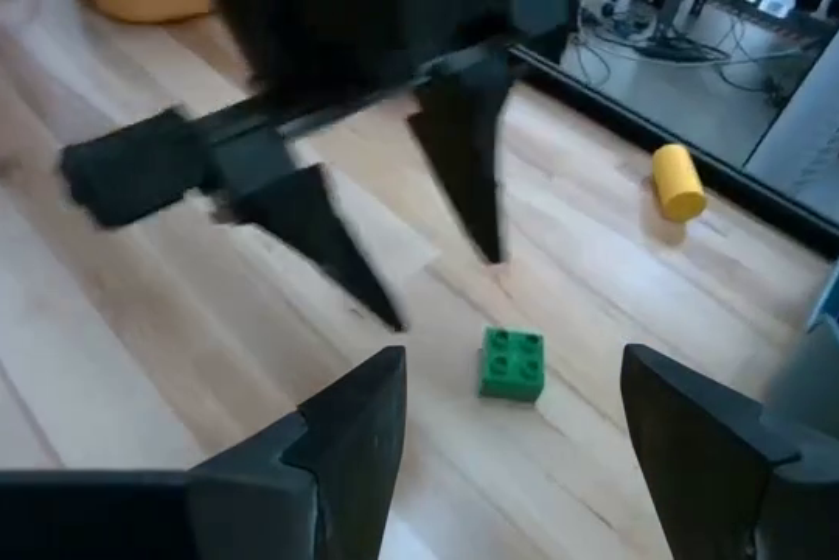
1. Determine the physical width of the small green block at column 513, row 349. I need it in cm.
approximately 3.2 cm
2. Figure out whether the small green block at column 513, row 349 or the smooth yellow cylinder block at column 676, row 176 is nearer the camera.
the small green block
